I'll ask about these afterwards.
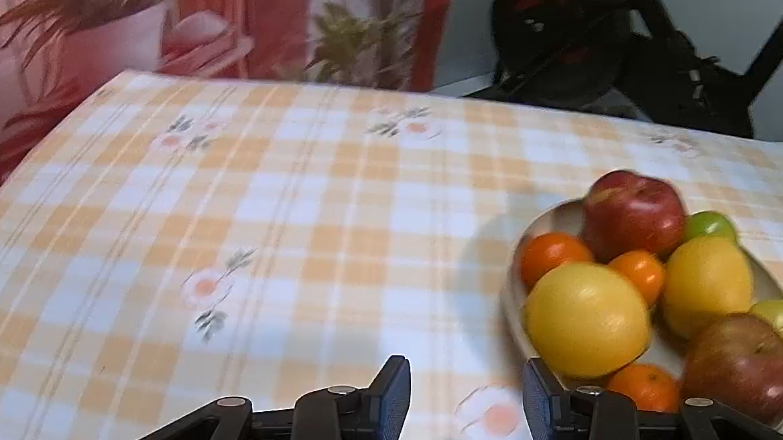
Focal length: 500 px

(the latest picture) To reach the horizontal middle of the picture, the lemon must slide left.
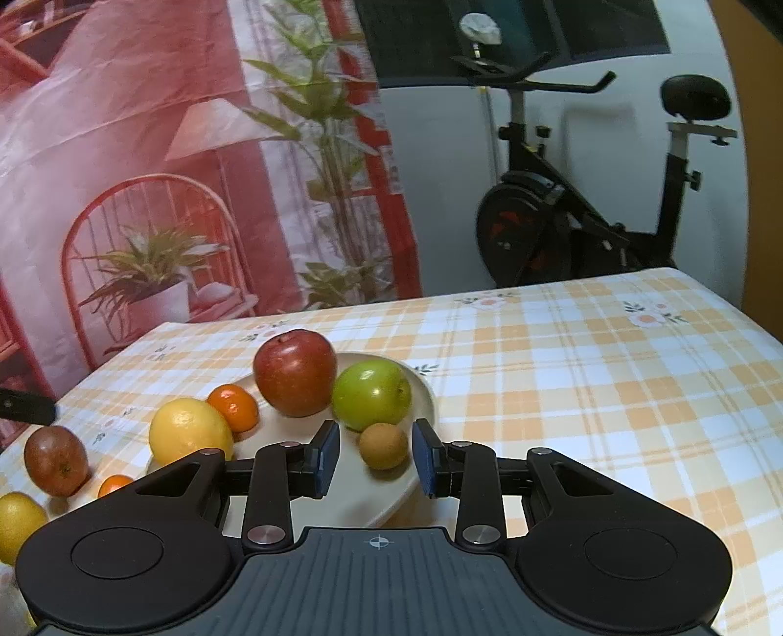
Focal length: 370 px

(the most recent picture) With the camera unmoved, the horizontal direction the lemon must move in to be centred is right.
